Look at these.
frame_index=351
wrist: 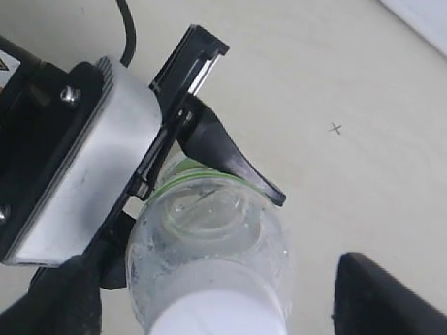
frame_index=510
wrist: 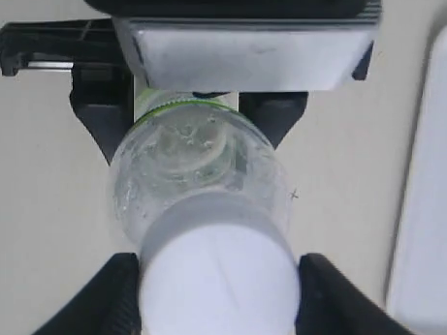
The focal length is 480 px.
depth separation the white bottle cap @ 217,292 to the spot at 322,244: 11.0 in
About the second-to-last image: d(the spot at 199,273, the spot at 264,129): 9.1 in
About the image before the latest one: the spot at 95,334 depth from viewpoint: 4.5 in
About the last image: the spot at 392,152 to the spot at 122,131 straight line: 9.5 in
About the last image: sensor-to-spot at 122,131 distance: 8.6 in
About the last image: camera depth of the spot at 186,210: 4.9 in
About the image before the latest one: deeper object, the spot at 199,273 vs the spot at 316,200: the spot at 316,200
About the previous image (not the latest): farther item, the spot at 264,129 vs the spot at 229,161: the spot at 264,129
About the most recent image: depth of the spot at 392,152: 15.0 in
